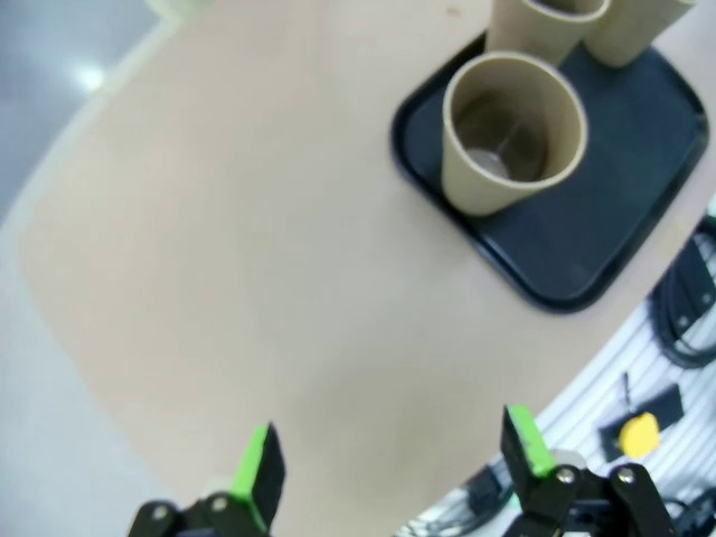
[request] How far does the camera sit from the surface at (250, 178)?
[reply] I'd estimate 0.388 meters.
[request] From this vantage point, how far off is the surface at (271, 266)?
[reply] Estimated at 0.384 meters.
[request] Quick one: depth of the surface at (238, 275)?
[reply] It's about 0.388 meters away.
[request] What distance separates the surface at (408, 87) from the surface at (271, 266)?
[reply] Close to 0.221 meters.
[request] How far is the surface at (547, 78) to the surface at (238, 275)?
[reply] About 0.317 meters, straight-line.
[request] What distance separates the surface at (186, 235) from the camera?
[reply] That's 0.396 meters.
